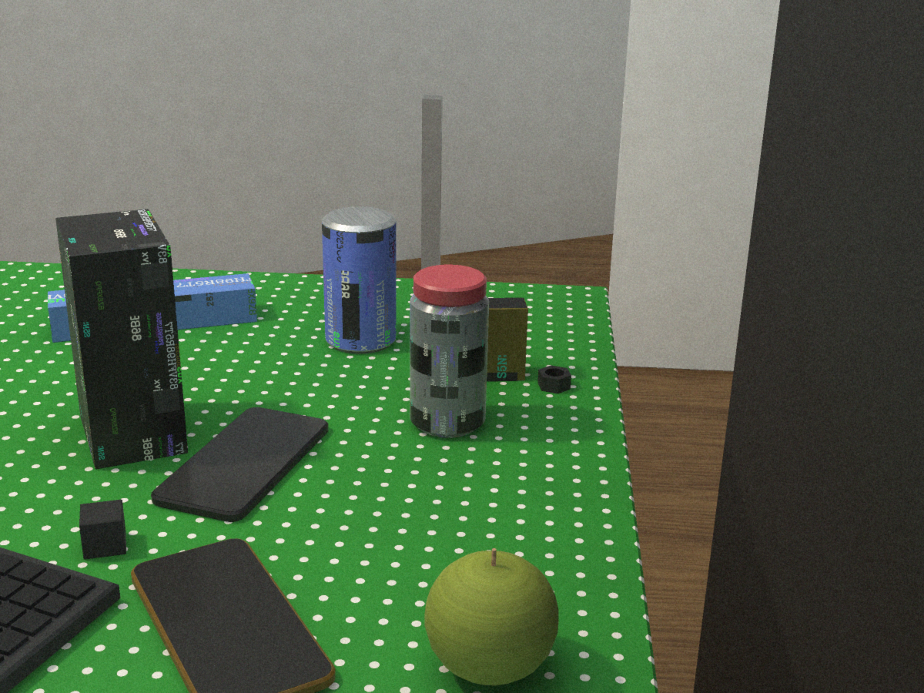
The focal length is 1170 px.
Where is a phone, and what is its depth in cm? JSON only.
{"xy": [240, 464], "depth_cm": 86.4}
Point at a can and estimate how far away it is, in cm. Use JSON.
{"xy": [359, 279], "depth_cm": 103.6}
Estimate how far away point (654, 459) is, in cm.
270.0
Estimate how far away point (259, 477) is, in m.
0.848
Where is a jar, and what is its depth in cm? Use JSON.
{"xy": [448, 350], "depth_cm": 88.8}
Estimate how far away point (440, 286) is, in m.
0.875
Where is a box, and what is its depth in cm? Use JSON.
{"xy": [123, 336], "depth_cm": 83.8}
